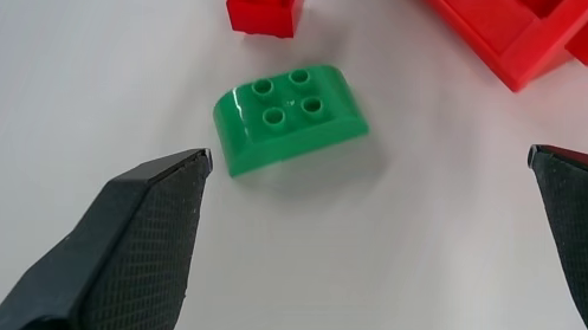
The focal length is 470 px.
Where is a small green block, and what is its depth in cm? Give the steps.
Pixel: (284, 116)
Endpoints: (220, 136), (351, 95)
Apparent size = sqrt((351 - 220)**2 + (136 - 95)**2) = 137 px
Real size ~ 5.7 cm
Depth = focal length * real size / apparent size = 470 * 5.7 / 137 = 19.6 cm
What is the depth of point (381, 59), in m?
0.234
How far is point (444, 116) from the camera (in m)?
0.216
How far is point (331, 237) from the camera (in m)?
0.182
